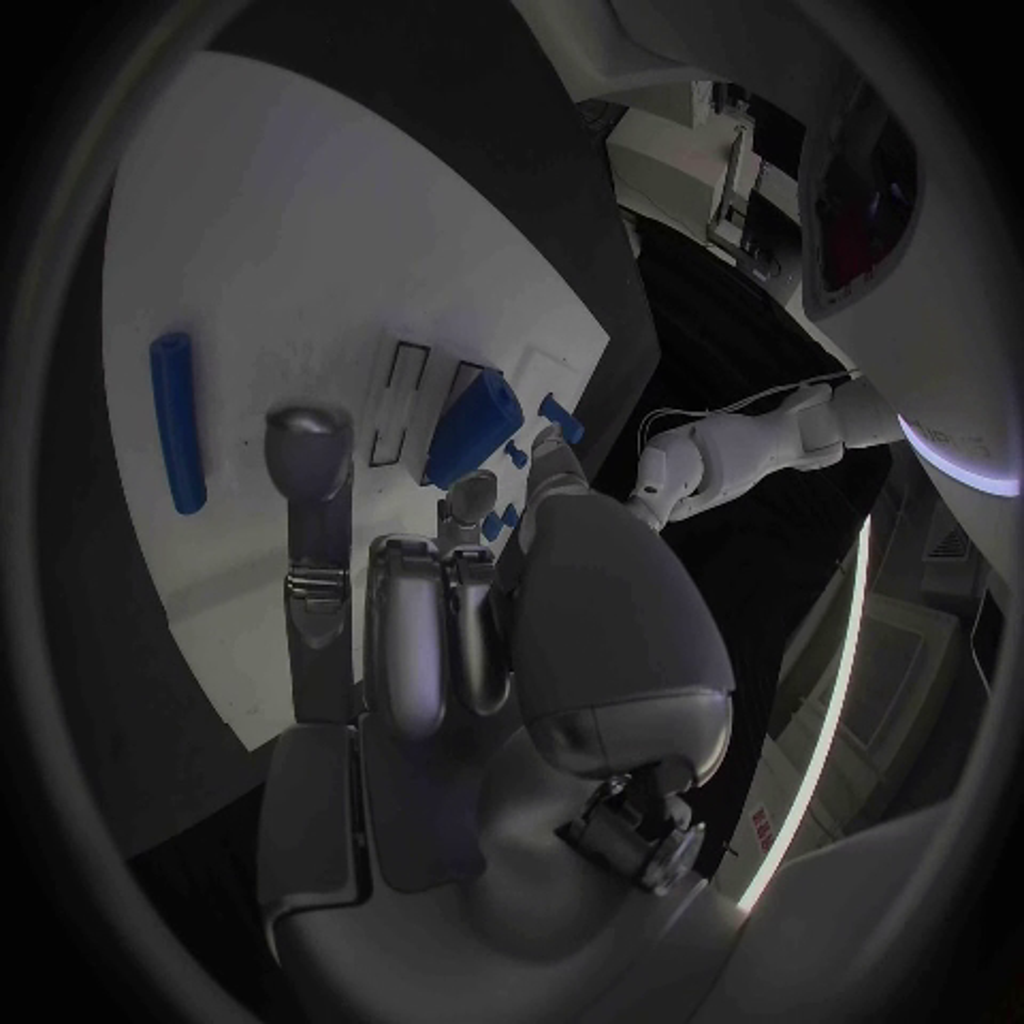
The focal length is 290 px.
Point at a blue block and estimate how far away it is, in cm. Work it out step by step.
Pixel: (470, 427)
Endpoints: (427, 472), (509, 389)
Size in pixels = √((509 − 427)² + (472 − 389)²) = 117 px
True size ≈ 6.3 cm
Distance = focal length × true size ÷ size in pixels = 290 × 6.3 ÷ 117 = 15.6 cm
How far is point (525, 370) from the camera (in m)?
0.214
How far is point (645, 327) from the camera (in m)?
0.408
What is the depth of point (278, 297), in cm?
7.4
